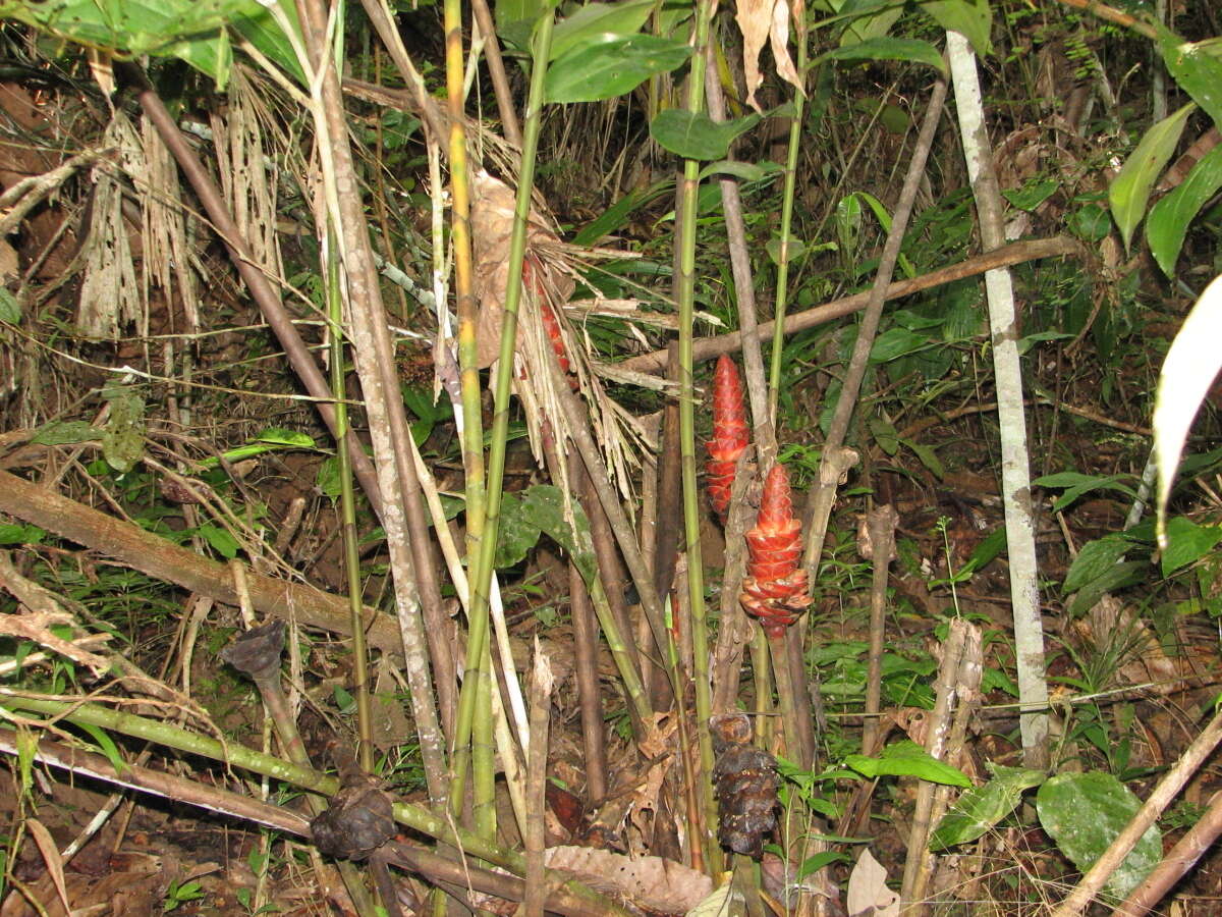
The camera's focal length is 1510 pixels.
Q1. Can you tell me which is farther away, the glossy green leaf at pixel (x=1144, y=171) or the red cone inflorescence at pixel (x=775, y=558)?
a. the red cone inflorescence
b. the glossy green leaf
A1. a.

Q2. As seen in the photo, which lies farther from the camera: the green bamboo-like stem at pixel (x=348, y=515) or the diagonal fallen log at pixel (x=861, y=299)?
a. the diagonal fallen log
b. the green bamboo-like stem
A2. a.

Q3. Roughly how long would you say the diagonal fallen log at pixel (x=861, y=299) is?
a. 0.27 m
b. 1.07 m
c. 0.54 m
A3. c.

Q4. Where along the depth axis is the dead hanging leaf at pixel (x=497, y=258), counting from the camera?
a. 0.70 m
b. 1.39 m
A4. b.

